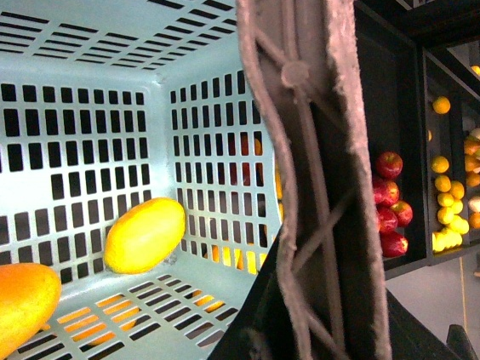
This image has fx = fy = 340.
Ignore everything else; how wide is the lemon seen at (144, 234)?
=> 5.7 cm
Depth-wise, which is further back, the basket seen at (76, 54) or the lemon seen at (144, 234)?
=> the lemon
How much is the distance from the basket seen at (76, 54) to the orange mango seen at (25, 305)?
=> 18.7 cm
